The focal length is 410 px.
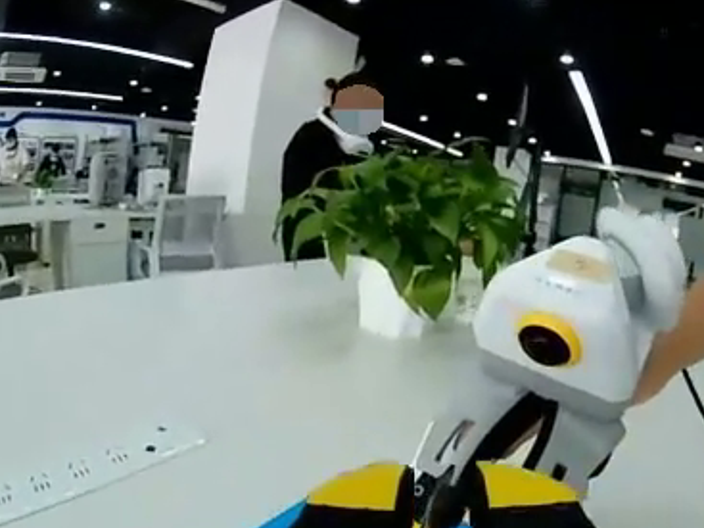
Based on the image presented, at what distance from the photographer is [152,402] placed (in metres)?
0.38

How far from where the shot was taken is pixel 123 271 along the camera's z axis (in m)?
2.19

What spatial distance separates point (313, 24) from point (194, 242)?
214.0cm

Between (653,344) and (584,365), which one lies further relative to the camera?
(653,344)

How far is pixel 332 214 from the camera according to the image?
0.59m

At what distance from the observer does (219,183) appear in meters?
3.17

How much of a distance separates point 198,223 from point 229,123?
1128 mm

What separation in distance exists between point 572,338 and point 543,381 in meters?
0.04

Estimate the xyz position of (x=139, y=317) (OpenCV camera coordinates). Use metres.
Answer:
(-0.373, 0.086, 0.628)

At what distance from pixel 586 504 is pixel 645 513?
5.8cm

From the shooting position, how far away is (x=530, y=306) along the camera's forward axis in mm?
135

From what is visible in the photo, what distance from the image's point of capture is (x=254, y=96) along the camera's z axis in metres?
2.94

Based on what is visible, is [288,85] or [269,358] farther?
[288,85]

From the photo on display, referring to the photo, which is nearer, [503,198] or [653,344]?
[653,344]

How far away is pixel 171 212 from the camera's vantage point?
7.367ft

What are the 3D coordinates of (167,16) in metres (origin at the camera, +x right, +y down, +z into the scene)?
(-2.061, -2.522, 3.332)

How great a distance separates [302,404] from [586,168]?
5312mm

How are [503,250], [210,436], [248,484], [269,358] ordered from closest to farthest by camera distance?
1. [248,484]
2. [210,436]
3. [269,358]
4. [503,250]

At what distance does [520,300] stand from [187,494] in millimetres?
282

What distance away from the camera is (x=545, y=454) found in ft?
0.47

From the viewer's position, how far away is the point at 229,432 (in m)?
0.35

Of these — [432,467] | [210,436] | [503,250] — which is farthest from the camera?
[503,250]

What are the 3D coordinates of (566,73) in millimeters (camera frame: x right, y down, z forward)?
(2182, -2090, 3544)
